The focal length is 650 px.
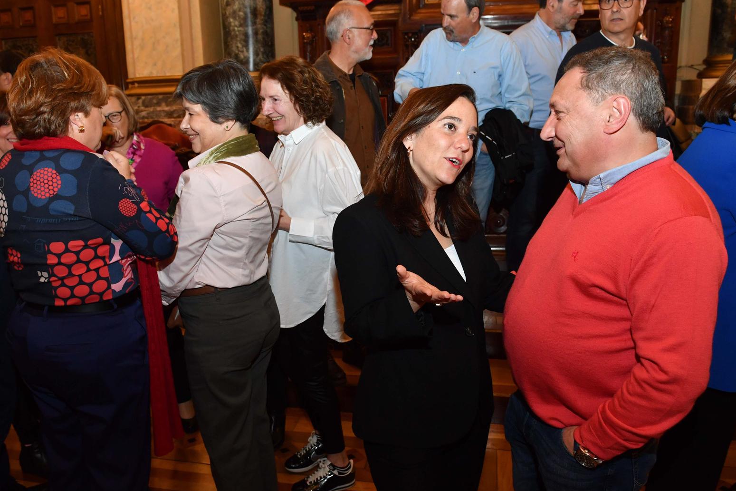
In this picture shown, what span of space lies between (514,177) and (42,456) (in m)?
2.68

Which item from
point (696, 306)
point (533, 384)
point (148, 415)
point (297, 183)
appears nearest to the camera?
point (696, 306)

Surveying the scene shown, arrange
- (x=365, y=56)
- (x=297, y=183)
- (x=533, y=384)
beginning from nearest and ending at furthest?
(x=533, y=384)
(x=297, y=183)
(x=365, y=56)

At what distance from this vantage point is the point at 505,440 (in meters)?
3.34

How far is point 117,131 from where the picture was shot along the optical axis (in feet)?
9.54

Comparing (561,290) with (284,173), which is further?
(284,173)

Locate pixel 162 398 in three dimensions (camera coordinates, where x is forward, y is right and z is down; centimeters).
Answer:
(223, -72, 54)

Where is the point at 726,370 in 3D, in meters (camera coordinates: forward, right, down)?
(2.07, 1.12, 0.39)

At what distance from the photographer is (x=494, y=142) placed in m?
3.38

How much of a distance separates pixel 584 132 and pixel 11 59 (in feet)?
13.2

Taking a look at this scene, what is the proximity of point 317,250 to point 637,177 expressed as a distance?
4.86 feet

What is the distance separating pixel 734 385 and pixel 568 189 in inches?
36.4

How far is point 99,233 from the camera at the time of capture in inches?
70.3

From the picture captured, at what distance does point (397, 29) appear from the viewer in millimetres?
6311

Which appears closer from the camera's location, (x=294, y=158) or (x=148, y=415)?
(x=148, y=415)

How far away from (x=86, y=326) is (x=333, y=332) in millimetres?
1099

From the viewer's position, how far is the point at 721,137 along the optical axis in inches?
77.8

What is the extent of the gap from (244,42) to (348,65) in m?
3.47

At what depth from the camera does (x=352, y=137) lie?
3.49m

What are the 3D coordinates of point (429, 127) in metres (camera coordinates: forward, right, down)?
(1.71, 0.16, -0.31)

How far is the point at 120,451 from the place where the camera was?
1.96 meters

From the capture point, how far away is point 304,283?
2.66 meters

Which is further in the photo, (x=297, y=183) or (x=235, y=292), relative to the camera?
(x=297, y=183)
